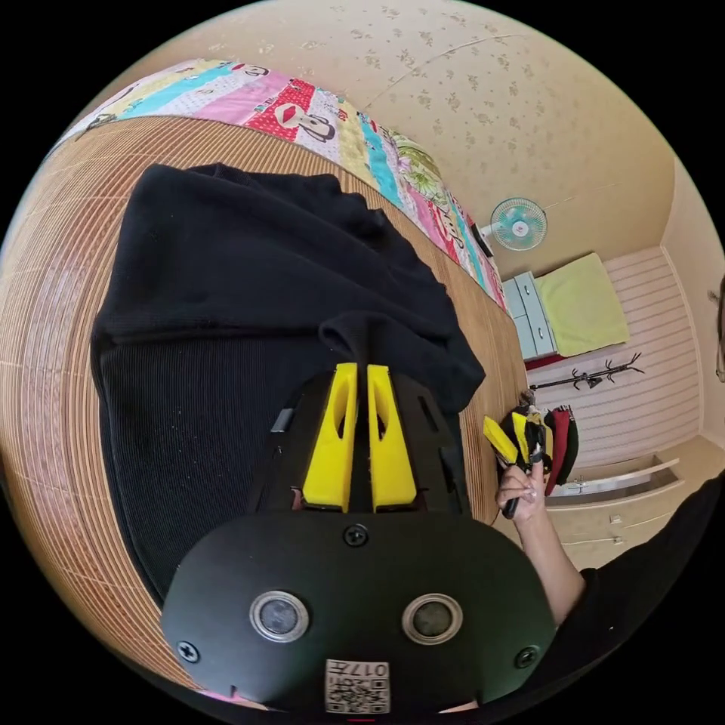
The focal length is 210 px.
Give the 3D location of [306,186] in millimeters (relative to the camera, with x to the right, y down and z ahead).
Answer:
(-73, -229, 199)

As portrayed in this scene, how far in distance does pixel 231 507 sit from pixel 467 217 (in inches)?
67.08

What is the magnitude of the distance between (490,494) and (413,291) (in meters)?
0.549

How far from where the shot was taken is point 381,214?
10.91 inches

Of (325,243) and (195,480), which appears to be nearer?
(195,480)

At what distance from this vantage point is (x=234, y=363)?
5.76 inches

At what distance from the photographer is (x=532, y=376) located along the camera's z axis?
6.323 ft

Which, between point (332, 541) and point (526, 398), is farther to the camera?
point (526, 398)

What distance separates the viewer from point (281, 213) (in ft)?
0.531

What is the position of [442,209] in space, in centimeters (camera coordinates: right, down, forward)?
(32.8, -68.8, 71.7)

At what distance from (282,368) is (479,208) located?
1.690 metres

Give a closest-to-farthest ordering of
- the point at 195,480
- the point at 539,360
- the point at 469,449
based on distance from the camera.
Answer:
the point at 195,480, the point at 469,449, the point at 539,360

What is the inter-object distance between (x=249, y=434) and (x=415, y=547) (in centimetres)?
14.1

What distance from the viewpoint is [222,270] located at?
14.0 centimetres

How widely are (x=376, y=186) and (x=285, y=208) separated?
13.71 inches

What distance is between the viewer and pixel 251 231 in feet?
0.509

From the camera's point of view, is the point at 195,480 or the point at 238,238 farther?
the point at 238,238

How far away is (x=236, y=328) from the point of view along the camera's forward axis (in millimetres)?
147

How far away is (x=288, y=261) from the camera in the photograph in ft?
0.574

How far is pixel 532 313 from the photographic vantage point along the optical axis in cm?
169.6

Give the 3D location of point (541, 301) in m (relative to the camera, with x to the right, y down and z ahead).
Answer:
(1.801, -0.705, 1.650)

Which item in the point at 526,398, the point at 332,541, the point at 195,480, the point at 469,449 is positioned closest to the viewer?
the point at 332,541

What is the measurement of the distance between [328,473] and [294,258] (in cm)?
18.7
